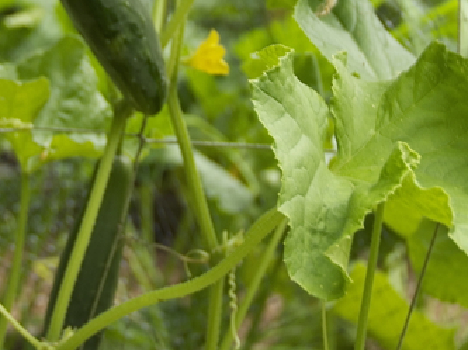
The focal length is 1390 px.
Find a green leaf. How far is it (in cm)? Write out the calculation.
Location: (318, 182)
Edge pixels: (278, 47), (343, 288)
Apparent size = sqrt((343 - 278)^2 + (288 - 47)^2) = 250 px
Real size: about 11.6 cm
Depth = focal length * real size / apparent size = 1390 * 11.6 / 250 = 64.5 cm
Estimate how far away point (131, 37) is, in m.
0.777
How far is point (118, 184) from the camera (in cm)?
85.2
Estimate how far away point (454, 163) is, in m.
0.679
